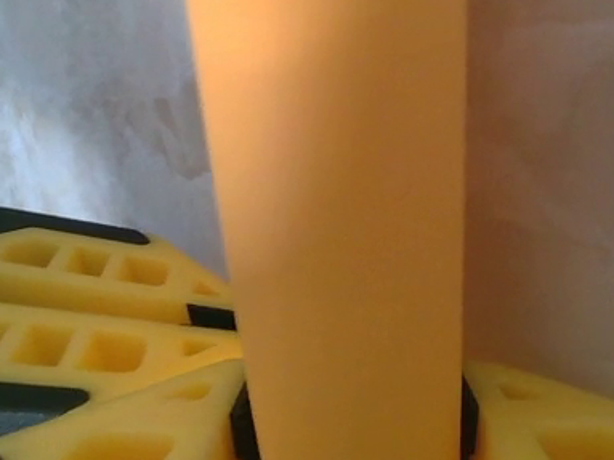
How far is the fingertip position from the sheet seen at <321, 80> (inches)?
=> About 2.1 inches.
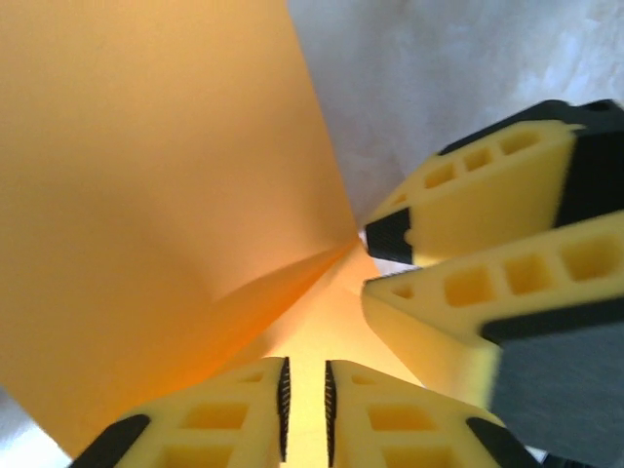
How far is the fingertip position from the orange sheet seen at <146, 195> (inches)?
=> About 2.3 inches.
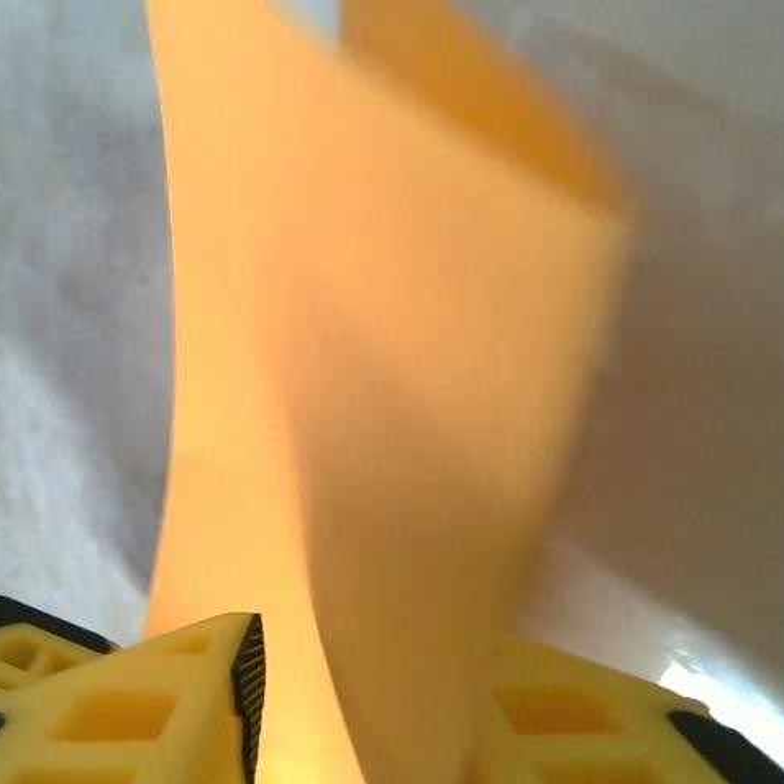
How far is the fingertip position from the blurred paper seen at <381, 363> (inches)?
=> About 2.2 inches.
